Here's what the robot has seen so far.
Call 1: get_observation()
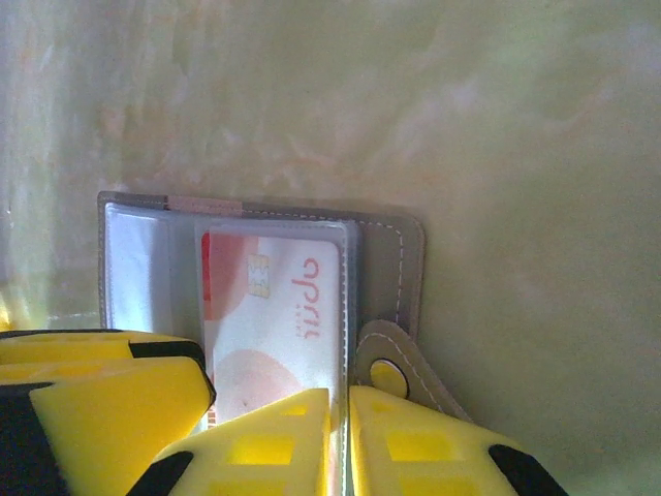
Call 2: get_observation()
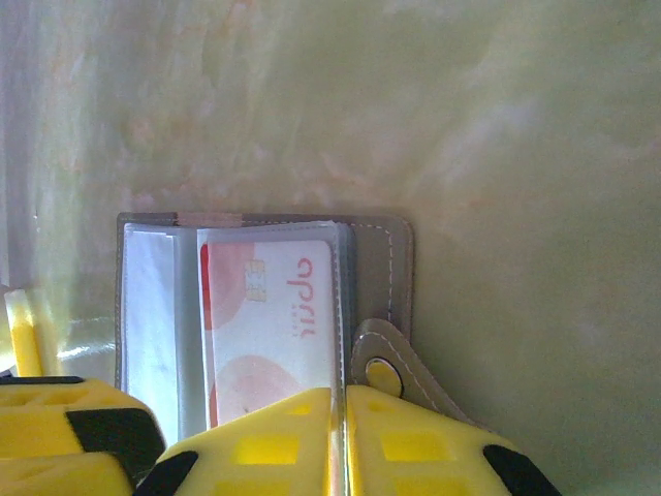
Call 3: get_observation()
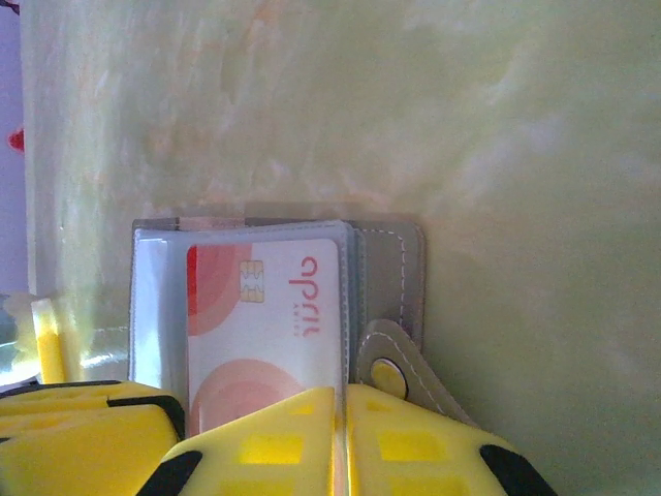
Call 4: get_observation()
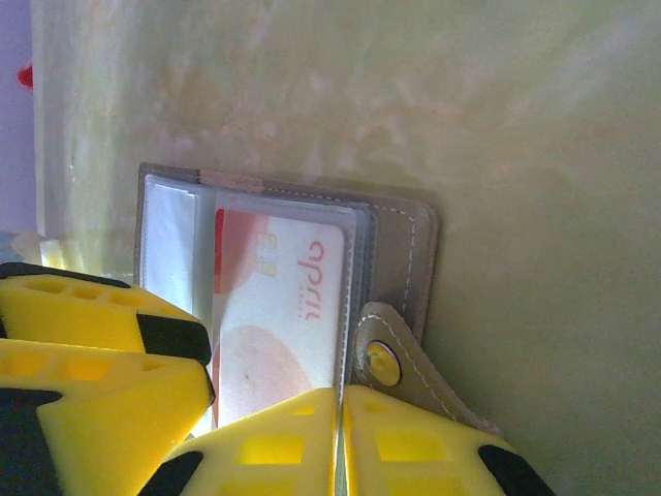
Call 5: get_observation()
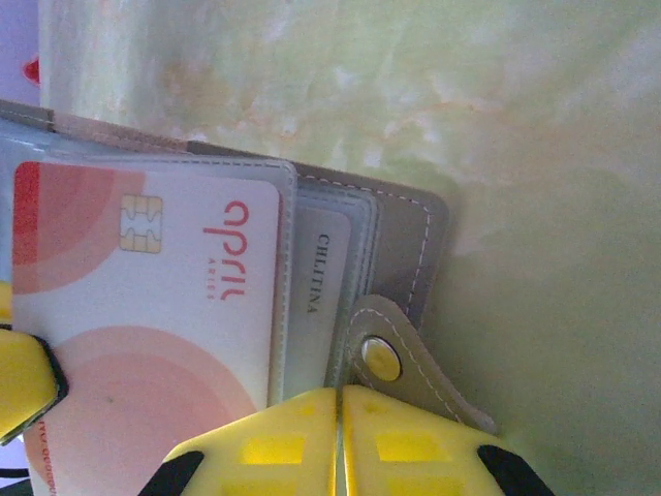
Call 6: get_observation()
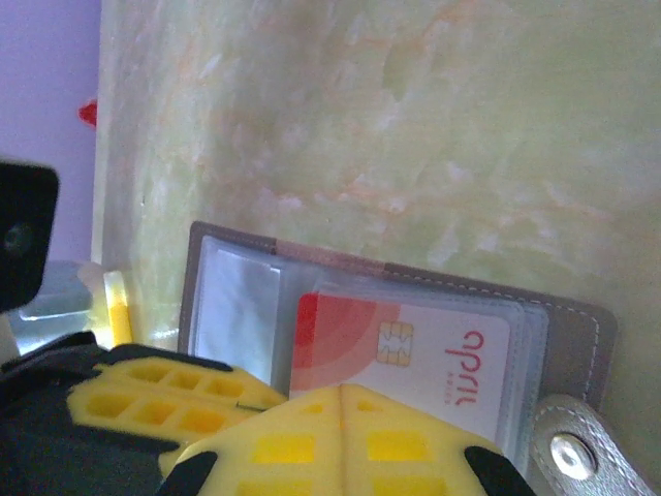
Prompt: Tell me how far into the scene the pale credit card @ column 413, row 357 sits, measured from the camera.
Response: 107 mm.

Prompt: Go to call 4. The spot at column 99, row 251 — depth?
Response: 269 mm.

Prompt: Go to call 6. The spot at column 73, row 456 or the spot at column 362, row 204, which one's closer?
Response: The spot at column 73, row 456.

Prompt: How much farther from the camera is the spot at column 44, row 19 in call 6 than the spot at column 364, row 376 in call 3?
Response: 394 mm.

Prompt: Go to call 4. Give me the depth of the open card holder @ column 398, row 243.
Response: 89 mm.

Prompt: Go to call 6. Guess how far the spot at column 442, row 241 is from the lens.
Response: 127 mm.

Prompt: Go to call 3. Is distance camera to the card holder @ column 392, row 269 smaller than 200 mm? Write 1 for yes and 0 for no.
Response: 1

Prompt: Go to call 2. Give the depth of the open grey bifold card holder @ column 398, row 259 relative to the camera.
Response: 91 mm.

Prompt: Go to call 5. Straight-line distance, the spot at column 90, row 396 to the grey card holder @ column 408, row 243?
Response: 77 mm.

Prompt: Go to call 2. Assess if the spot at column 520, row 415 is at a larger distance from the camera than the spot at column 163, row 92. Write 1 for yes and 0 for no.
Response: 0

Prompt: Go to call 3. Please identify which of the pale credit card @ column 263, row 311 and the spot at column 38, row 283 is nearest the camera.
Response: The pale credit card @ column 263, row 311.

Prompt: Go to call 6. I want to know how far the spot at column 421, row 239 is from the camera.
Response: 133 mm.

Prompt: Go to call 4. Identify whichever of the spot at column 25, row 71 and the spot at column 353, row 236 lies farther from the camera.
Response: The spot at column 25, row 71.

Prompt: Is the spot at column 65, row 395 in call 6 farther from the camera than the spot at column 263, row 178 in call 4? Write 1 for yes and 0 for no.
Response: 0

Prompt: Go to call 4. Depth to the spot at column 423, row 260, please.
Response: 85 mm.

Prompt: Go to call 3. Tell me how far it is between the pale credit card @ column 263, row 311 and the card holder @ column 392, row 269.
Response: 37 mm.

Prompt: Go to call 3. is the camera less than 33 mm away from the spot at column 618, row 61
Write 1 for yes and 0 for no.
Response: 0

